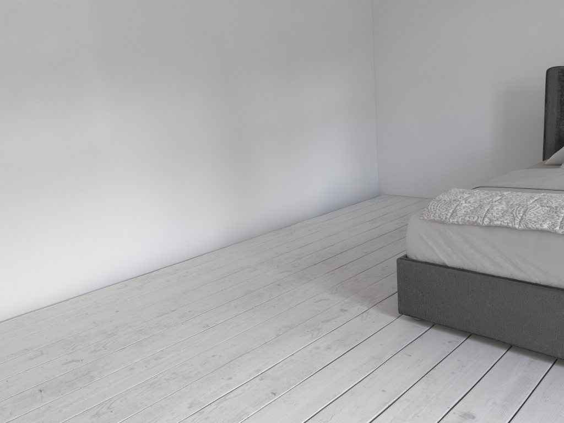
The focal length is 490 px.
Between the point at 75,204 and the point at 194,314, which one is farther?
the point at 75,204

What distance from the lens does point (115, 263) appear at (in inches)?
128

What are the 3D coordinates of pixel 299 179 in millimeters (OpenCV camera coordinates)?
(158, -273, 4442)

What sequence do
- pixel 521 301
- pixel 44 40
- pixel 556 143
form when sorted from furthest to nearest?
pixel 556 143 → pixel 44 40 → pixel 521 301

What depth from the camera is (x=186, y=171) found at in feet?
11.7

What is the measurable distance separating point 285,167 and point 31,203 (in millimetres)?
2110

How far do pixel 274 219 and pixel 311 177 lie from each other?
59 centimetres

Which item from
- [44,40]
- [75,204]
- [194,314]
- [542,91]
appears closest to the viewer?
[194,314]

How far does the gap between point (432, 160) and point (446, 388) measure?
336 cm

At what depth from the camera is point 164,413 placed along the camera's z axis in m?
1.79

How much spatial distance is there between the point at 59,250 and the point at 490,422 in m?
2.51

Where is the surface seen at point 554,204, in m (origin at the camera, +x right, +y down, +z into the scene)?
(1.07, -0.02, 1.92)

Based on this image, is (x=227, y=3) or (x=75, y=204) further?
(x=227, y=3)

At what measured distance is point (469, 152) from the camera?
456 centimetres

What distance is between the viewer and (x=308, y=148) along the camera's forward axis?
4482 mm

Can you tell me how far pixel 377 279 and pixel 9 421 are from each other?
1.96 meters

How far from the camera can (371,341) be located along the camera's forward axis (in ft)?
7.19

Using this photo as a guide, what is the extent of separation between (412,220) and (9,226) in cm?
221

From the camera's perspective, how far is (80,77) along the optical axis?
297 cm

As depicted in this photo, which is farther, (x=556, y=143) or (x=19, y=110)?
(x=556, y=143)

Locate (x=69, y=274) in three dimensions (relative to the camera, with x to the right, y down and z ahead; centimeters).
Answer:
(-132, 40, 304)

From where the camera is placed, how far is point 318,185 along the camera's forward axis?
4637 millimetres

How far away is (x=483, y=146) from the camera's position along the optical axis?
4.45 metres
